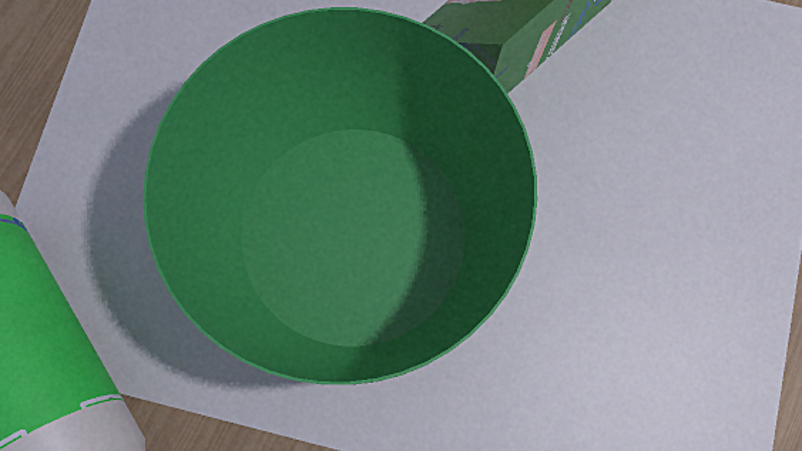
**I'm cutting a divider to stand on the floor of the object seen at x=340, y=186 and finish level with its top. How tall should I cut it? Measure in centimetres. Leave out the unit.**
7

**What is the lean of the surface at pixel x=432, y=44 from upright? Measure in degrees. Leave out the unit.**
1

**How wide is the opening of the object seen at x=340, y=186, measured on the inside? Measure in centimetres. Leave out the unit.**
14

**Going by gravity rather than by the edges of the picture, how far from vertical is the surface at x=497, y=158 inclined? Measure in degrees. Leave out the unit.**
11

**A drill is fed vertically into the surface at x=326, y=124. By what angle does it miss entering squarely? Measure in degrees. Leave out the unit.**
59

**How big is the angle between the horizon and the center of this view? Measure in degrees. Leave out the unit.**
75

